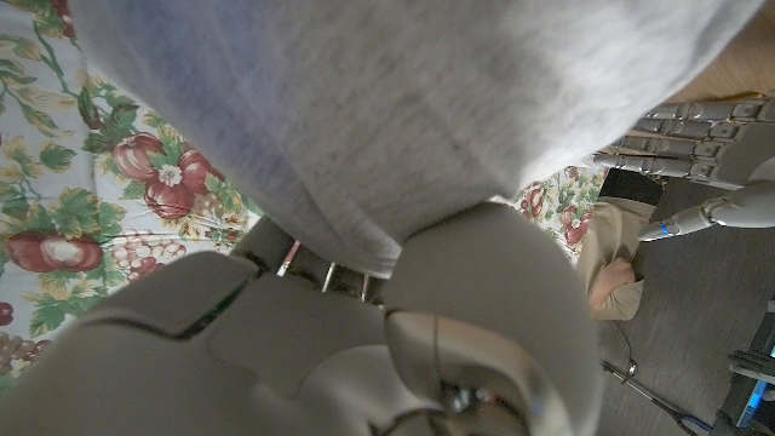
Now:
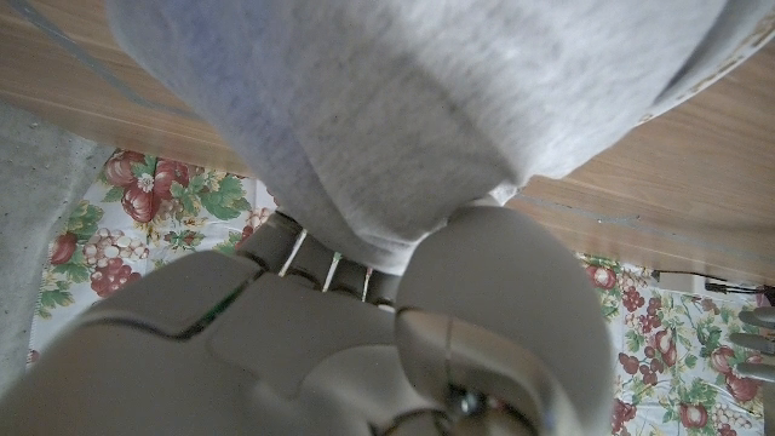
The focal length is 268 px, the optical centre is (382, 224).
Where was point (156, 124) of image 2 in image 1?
out of view
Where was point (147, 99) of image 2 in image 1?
out of view
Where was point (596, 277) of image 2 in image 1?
hidden
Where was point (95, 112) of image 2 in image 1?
out of view
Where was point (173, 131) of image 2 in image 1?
out of view
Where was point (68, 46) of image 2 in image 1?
out of view
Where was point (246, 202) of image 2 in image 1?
out of view
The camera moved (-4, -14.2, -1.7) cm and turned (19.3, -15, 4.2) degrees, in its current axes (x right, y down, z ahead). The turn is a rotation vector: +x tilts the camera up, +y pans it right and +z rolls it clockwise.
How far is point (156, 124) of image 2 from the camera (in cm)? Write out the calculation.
Match in image 1: out of view, so can't triangulate
Estimated depth: about 33.0 cm
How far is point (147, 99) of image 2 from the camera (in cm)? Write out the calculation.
Match in image 1: out of view, so can't triangulate
Estimated depth: about 27.0 cm
